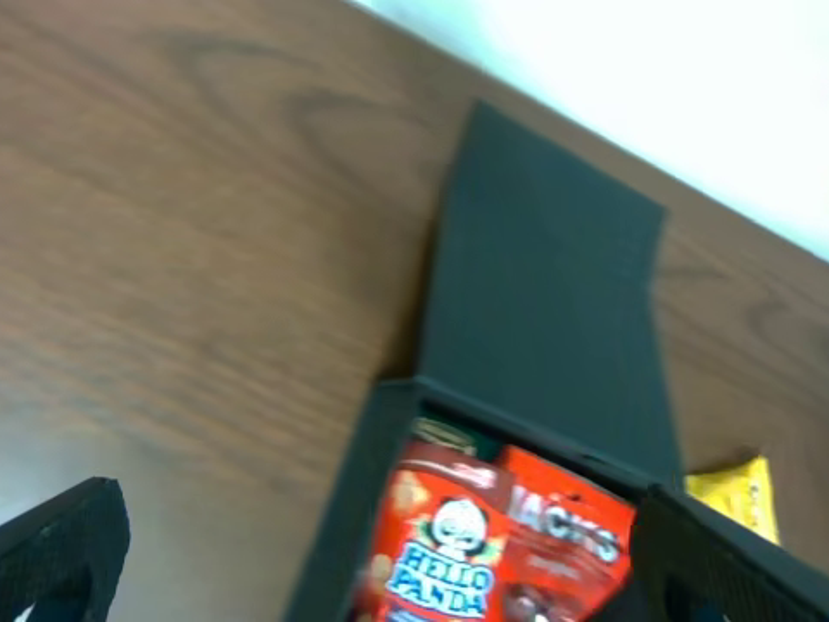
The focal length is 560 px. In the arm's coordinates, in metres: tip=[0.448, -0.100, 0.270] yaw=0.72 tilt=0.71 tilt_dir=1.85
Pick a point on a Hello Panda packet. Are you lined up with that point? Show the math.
Hello Panda packet: pixel (430, 577)
Where the gripper would land if it went straight down: (222, 435)
Gap right in the image ≈ 0.100 m
Gap up in the image ≈ -0.068 m
Image right, in the arm's axes = (cos(yaw), sin(yaw)) = (cos(0.72), sin(0.72)) = (0.752, 0.659)
Image up, in the arm's axes = (-sin(yaw), cos(yaw)) = (-0.659, 0.752)
Move = gap right × image right + gap up × image up = 0.100 × (0.752, 0.659) + (-0.068) × (-0.659, 0.752) = (0.120, 0.015) m
New position = tip + move = (0.448, -0.100) + (0.120, 0.015) = (0.568, -0.085) m
Length of the move = √(0.120² + 0.015²) = 0.121 m
Lined up (within 0.02 m)? 0.121 ≥ 0.02, so no
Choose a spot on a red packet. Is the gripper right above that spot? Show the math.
Red packet: pixel (565, 569)
Where the gripper would land if it went straight down: (222, 435)
Gap right in the image ≈ 0.198 m
Gap up in the image ≈ -0.076 m
Image right, in the arm's axes = (cos(yaw), sin(yaw)) = (cos(0.72), sin(0.72)) = (0.752, 0.659)
Image up, in the arm's axes = (-sin(yaw), cos(yaw)) = (-0.659, 0.752)
Move = gap right × image right + gap up × image up = 0.198 × (0.752, 0.659) + (-0.076) × (-0.659, 0.752) = (0.199, 0.073) m
New position = tip + move = (0.448, -0.100) + (0.199, 0.073) = (0.647, -0.027) m
Length of the move = √(0.199² + 0.073²) = 0.212 m
Lined up (within 0.02 m)? 0.212 ≥ 0.02, so no
